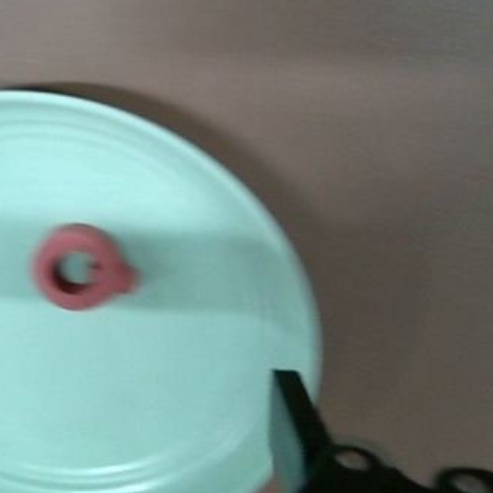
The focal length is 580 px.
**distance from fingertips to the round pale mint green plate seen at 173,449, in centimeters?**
~9.6 cm

